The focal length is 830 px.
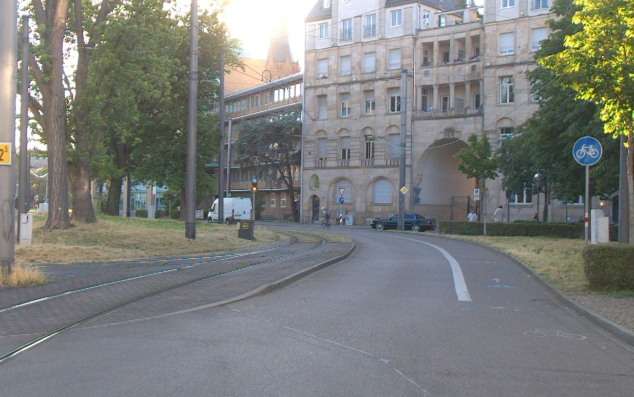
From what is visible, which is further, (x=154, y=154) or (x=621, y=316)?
(x=154, y=154)

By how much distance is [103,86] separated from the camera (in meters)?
36.2

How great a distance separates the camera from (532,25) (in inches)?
2795

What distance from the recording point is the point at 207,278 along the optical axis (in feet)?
61.5

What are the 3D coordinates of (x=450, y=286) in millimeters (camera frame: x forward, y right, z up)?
(19072, 3027, -1889)

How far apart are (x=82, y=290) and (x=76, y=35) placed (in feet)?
69.6

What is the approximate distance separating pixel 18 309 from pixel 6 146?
3957 millimetres

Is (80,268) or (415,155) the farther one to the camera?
(415,155)

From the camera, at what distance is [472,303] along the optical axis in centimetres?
1579

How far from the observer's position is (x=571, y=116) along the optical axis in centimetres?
3320

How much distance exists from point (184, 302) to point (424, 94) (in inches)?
2674

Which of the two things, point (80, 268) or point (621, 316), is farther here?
point (80, 268)

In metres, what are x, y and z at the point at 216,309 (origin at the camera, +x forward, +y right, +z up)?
(12.89, -1.57, -1.66)

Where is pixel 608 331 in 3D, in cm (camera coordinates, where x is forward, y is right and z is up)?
(1241, 423, -184)

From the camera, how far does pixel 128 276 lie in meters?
18.7

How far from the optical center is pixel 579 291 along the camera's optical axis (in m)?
17.4

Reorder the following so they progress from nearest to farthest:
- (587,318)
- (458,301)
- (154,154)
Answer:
1. (587,318)
2. (458,301)
3. (154,154)

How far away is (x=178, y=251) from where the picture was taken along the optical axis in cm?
2688

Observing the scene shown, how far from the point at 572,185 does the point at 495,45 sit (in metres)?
35.2

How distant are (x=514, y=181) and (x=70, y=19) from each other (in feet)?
98.0

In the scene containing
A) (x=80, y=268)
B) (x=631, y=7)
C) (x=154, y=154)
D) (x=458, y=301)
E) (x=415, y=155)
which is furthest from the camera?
(x=415, y=155)

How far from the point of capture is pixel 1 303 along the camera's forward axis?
42.6 feet

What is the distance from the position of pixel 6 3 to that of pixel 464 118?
6315 centimetres
